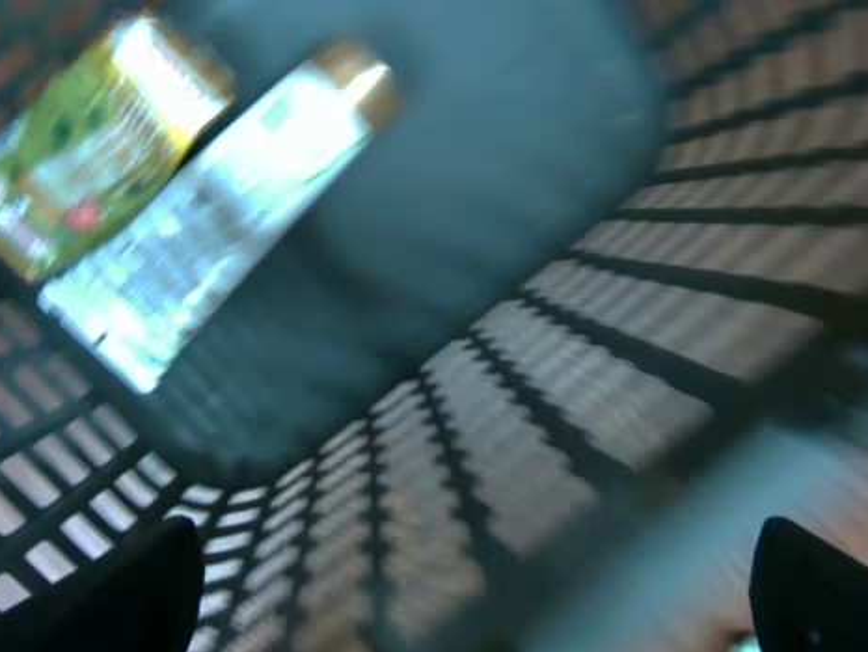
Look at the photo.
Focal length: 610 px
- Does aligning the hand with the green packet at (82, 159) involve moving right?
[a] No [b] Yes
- a
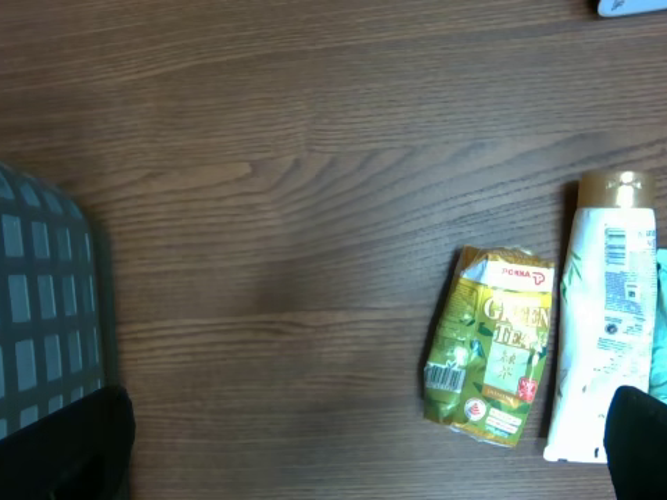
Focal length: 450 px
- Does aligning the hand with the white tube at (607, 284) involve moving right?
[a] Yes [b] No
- a
